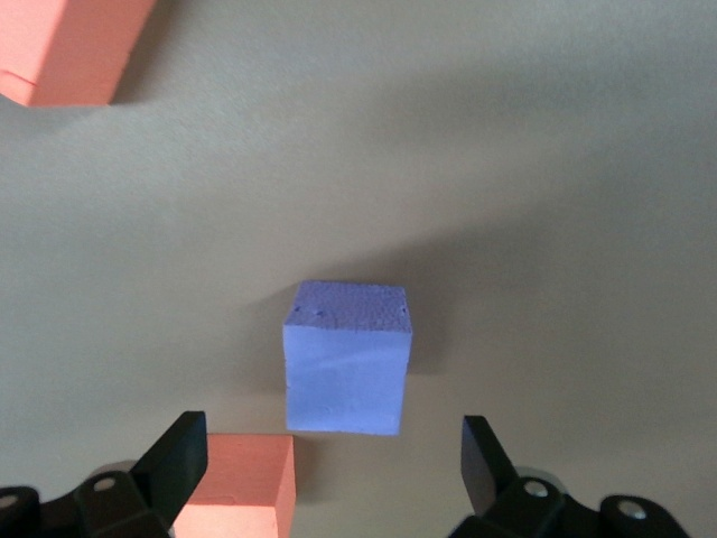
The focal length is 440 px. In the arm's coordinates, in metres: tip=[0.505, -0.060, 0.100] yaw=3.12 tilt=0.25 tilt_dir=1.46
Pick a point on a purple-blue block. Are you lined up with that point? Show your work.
Purple-blue block: pixel (347, 331)
Spot straight below the gripper: (342, 367)
Offset right in the picture ≈ 0.004 m
Offset up in the picture ≈ 0.019 m
Picture right, in the arm's axes = (cos(yaw), sin(yaw)) = (cos(3.12), sin(3.12)) = (-1.000, 0.022)
Picture up, in the arm's axes = (-sin(yaw), cos(yaw)) = (-0.022, -1.000)
Move = offset right · picture right + offset up · picture up = 0.004 · (-1.000, 0.022) + 0.019 · (-0.022, -1.000) = (-0.004, -0.019) m
Goal = tip + move = (0.505, -0.060) + (-0.004, -0.019) = (0.501, -0.079) m
Length of the move = √((-0.004)² + (-0.019)²) = 0.019 m
Lined up (within 0.02 m)? 0.019 < 0.02, so yes
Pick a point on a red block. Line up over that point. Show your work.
Red block: pixel (244, 495)
Spot straight below the gripper: (342, 367)
Offset right in the picture ≈ -0.062 m
Offset up in the picture ≈ -0.093 m
Picture right, in the arm's axes = (cos(yaw), sin(yaw)) = (cos(3.12), sin(3.12)) = (-1.000, 0.022)
Picture up, in the arm's axes = (-sin(yaw), cos(yaw)) = (-0.022, -1.000)
Move = offset right · picture right + offset up · picture up = -0.062 · (-1.000, 0.022) + (-0.093) · (-0.022, -1.000) = (0.064, 0.092) m
Goal = tip + move = (0.505, -0.060) + (0.064, 0.092) = (0.569, 0.032) m
Length of the move = √(0.064² + 0.092²) = 0.112 m
Lined up before the move (within 0.02 m)? 0.112 ≥ 0.02, so no
